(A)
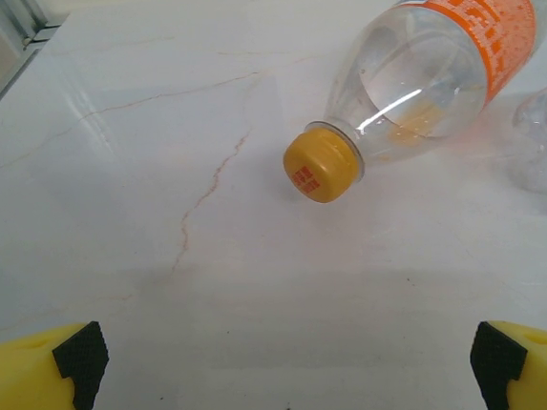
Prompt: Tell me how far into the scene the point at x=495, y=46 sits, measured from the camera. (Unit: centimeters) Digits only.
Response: 15.9

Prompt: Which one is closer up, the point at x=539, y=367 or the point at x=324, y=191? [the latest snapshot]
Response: point at x=539, y=367

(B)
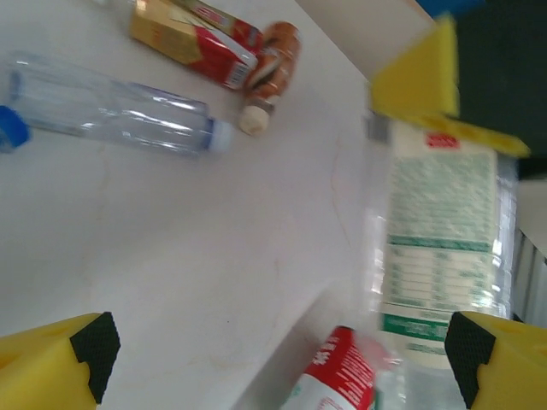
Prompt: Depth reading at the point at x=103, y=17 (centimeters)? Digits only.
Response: 37.7

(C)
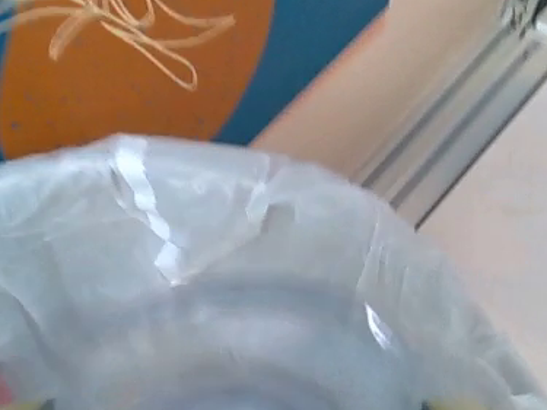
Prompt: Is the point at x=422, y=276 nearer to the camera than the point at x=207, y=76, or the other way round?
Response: point at x=422, y=276

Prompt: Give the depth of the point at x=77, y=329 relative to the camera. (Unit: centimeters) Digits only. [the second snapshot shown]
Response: 8.0

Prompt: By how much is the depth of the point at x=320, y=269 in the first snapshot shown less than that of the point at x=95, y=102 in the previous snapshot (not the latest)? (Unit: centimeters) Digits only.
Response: 10.0

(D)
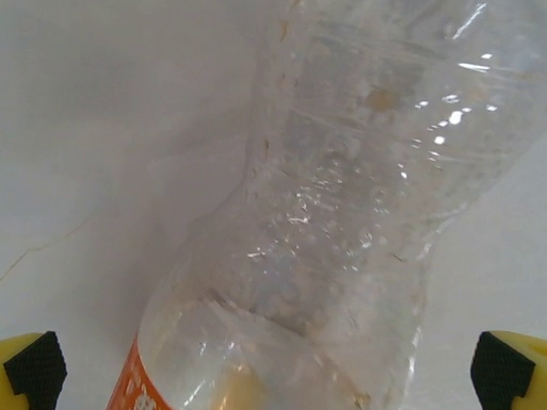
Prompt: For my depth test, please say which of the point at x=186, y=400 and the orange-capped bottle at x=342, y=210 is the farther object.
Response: orange-capped bottle at x=342, y=210

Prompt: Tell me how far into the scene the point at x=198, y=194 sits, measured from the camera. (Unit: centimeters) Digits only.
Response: 15.1

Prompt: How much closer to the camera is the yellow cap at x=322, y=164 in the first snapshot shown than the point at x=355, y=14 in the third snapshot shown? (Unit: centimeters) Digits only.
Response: 23.2

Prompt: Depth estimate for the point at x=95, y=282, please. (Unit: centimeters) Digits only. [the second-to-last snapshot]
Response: 21.9

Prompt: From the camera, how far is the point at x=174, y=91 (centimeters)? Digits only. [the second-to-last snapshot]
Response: 27.9

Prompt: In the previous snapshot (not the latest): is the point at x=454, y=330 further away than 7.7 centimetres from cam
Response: Yes.

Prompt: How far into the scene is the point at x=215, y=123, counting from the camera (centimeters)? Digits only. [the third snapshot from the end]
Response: 32.4

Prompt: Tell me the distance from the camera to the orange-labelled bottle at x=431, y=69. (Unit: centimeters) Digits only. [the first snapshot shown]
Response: 15.8

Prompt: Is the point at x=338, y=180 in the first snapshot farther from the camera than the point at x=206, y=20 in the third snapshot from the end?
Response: No.

